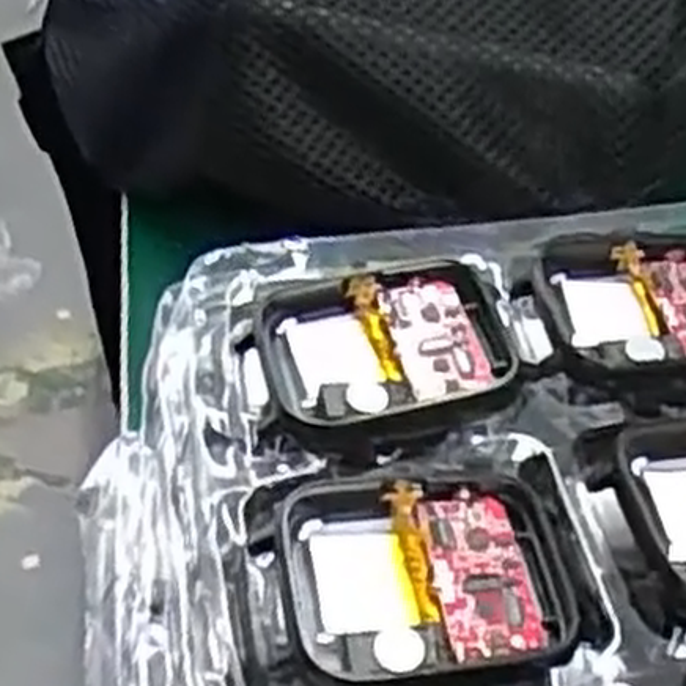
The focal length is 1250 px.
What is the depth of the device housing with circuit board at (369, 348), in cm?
22.6
